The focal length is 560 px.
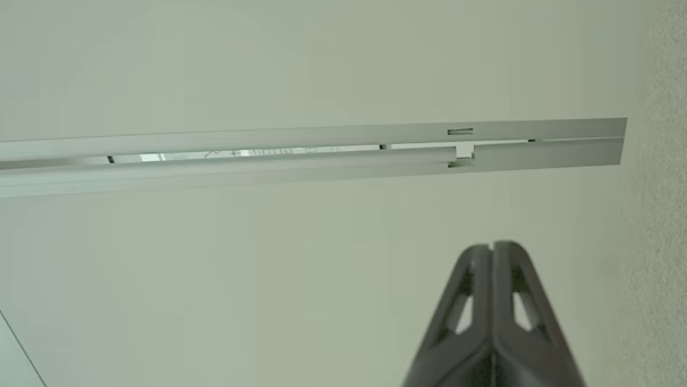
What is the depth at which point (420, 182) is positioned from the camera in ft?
2.602

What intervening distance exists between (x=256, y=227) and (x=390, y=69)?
0.992ft

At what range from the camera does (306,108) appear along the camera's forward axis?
778 mm

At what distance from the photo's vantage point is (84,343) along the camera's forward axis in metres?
0.983

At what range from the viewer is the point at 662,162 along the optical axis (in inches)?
11.80

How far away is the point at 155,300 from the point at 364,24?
0.530 meters

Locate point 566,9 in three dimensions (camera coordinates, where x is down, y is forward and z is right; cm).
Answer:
(-22.8, 65.4, 27.0)

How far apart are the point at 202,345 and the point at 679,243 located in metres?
0.829

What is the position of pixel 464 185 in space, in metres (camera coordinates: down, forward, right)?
(-0.011, 0.787, 0.170)

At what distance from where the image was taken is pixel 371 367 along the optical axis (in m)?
0.959

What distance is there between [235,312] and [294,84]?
0.381 metres

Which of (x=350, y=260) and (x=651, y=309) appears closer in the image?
(x=651, y=309)

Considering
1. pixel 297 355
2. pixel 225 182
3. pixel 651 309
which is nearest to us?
pixel 651 309

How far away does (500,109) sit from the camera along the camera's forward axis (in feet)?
2.407

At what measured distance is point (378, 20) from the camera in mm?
705

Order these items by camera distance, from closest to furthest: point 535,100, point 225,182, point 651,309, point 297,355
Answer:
point 651,309, point 535,100, point 225,182, point 297,355

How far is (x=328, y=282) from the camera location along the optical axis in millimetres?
886

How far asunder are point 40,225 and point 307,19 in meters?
0.484

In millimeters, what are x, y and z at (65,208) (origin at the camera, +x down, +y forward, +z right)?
(22, 866, -377)

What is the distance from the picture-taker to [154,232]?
87.2cm

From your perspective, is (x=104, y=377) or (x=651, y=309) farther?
(x=104, y=377)

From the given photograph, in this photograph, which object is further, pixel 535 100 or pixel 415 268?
pixel 415 268

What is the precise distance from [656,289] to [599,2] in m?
0.465
